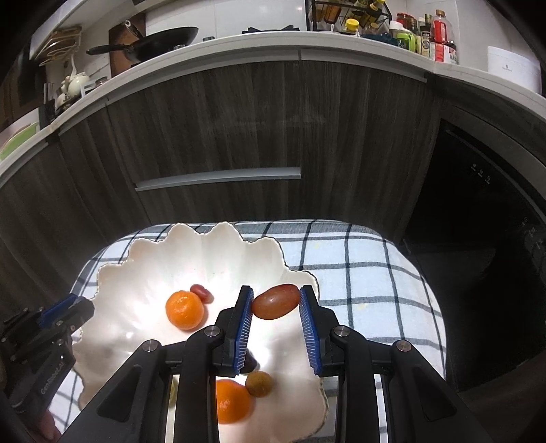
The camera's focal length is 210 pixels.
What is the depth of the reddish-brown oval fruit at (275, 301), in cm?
12.2
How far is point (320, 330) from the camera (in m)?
0.075
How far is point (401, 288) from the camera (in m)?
0.232
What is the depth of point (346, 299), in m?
0.237
